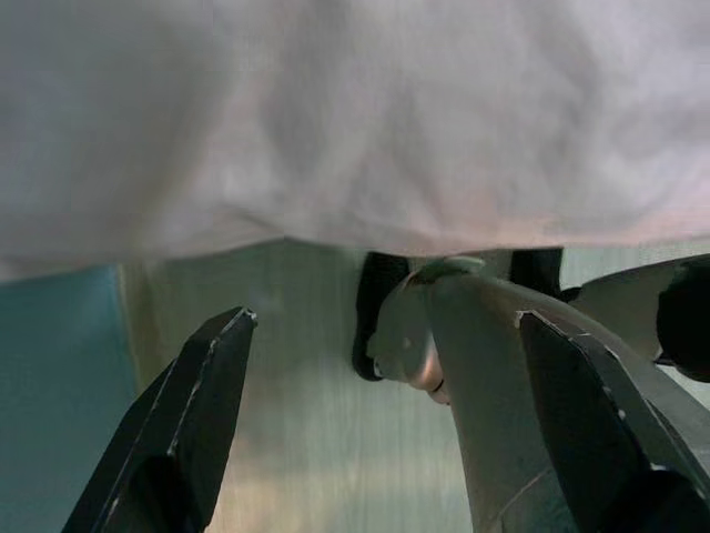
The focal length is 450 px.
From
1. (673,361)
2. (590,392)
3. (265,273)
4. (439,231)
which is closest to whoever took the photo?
(590,392)

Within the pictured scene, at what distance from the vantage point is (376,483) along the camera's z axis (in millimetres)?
702

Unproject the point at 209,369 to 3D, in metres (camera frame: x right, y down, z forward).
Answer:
(-0.027, 0.019, 0.082)

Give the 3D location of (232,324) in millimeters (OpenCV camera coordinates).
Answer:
(-27, 13, 99)

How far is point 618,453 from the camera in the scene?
2.85 inches

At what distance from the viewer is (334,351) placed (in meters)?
0.672

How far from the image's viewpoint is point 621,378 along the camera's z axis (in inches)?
3.14

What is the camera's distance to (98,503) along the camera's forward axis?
0.062 m

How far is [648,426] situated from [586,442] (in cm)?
1.3

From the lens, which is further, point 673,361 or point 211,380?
point 673,361

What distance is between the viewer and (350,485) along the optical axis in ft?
2.284

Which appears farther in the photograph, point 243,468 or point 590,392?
point 243,468

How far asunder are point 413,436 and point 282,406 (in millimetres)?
210

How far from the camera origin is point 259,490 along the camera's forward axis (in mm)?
677

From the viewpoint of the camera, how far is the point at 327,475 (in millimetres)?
690

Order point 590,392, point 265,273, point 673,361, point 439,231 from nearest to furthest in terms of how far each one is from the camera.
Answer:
point 590,392 → point 439,231 → point 673,361 → point 265,273

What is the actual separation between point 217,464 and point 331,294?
56.8 cm

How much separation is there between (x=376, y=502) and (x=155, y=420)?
726 millimetres

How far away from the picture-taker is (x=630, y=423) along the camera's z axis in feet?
0.235

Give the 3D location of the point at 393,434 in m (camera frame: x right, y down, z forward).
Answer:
(0.056, 0.262, 0.698)

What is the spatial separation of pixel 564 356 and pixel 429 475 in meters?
0.702

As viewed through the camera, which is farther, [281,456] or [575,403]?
[281,456]

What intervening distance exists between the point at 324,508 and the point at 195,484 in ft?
2.322
